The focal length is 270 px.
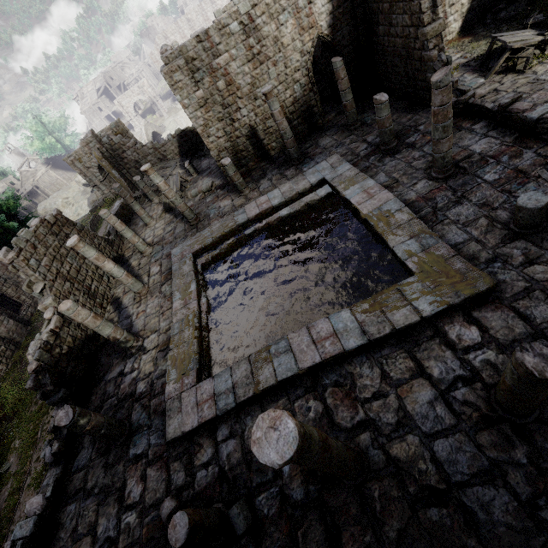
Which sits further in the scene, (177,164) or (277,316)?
(177,164)

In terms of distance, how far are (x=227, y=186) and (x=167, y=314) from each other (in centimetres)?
935

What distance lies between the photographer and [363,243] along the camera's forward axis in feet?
32.7

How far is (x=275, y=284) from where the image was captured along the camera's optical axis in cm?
1072

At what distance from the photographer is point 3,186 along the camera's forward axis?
6544 cm

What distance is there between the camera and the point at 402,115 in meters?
13.6

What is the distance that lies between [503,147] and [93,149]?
2739 centimetres

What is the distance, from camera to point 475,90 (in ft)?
40.0

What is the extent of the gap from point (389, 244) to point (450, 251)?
66.7 inches

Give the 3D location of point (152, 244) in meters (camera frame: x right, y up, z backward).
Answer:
(-7.63, 1.86, -17.27)

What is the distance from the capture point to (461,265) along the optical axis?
732 centimetres

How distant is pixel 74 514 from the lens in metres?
8.34

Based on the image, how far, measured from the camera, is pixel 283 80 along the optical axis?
15.2 metres

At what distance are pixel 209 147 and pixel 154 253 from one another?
7066 mm

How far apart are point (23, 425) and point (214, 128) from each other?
765 inches

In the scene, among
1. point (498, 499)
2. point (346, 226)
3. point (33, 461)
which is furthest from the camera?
point (33, 461)

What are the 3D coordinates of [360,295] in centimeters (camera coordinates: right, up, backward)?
(276, -69, -870)

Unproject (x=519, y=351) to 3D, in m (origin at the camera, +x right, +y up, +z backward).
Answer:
(3.64, -1.15, -4.06)

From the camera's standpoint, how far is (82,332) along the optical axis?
12.7m

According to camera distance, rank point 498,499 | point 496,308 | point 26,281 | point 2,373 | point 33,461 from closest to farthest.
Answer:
1. point 498,499
2. point 496,308
3. point 26,281
4. point 33,461
5. point 2,373

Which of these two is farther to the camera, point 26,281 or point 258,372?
point 26,281

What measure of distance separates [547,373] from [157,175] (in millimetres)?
15452

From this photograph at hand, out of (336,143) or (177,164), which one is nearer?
(336,143)
